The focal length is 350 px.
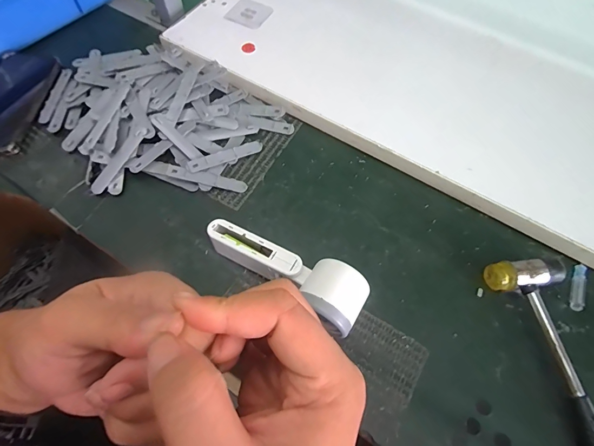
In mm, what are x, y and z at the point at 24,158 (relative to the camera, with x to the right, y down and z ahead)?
(-334, -79, 431)

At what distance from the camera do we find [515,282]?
35.3 cm

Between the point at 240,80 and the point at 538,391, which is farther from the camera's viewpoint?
the point at 240,80

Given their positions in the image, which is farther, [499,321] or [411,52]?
[411,52]

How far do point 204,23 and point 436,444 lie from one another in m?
0.578

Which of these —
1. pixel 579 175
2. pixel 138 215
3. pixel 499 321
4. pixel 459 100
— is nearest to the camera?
pixel 499 321

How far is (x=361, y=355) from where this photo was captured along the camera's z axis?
0.338 meters

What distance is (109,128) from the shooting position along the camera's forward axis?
41.3 centimetres

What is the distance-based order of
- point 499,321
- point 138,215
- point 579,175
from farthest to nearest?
point 579,175, point 138,215, point 499,321

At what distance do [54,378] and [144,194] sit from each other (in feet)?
0.910

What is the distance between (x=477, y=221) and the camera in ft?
1.339

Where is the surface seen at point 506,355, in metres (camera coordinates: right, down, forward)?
(0.203, 0.129, 0.342)

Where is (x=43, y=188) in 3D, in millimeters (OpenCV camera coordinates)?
(-294, -40, 408)

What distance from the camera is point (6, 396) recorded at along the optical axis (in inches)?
8.71

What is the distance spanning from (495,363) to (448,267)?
0.332 feet

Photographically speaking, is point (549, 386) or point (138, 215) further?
point (138, 215)

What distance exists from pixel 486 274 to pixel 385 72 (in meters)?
0.343

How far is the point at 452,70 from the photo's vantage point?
20.48 inches

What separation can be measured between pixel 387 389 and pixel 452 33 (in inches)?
19.59

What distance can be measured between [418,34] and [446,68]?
6.5 cm

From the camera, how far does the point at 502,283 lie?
14.09 inches

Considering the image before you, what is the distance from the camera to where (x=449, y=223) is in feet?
1.335

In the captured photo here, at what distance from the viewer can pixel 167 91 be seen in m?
0.438
